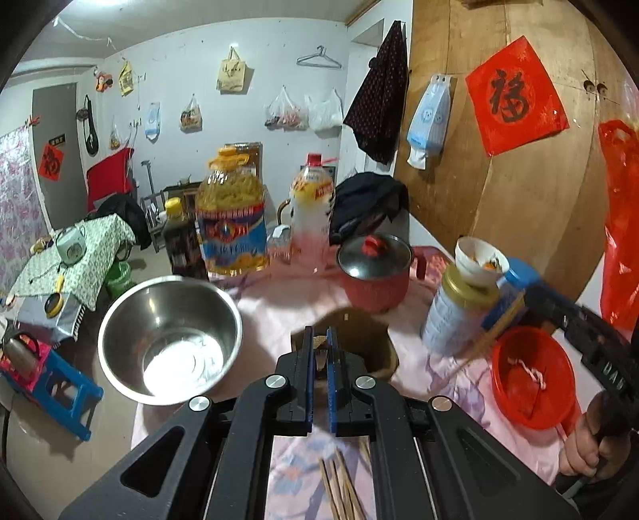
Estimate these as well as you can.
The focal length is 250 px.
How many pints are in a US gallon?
8 pints
Now find how far the pink tablecloth at (279, 308) is from the brown holder at (359, 340). No need to be exact.
about 267 mm
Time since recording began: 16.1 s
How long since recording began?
16.1 s
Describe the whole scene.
A cluttered home room is seen from behind a black two-jaw gripper, over a table with a pink cloth. On the table are a metal bowl, bottles, a lidded red pot, a brown container and loose wooden sticks. Bags and other items hang on the white walls, and a red paper with a Chinese character is on a wooden panel.
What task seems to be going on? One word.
Tidying
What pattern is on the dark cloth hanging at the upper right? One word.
Dotted
